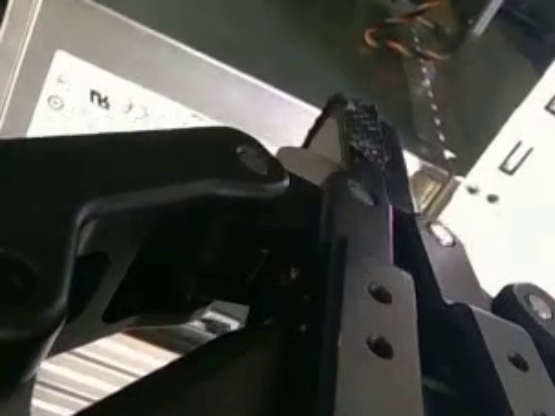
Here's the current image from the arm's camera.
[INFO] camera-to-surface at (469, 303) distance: 0.107 m
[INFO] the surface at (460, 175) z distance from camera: 0.214 m
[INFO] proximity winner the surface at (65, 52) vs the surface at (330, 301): the surface at (330, 301)
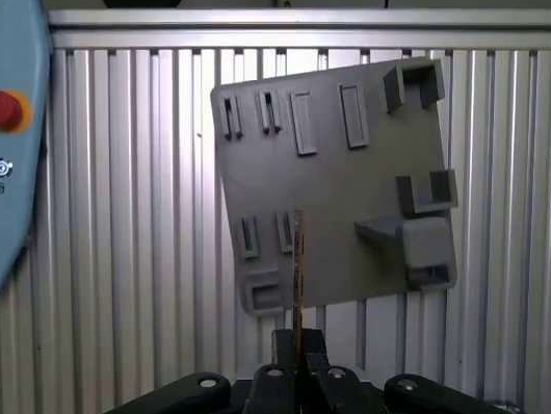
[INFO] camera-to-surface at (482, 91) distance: 0.392 m
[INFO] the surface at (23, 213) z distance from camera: 0.349 m
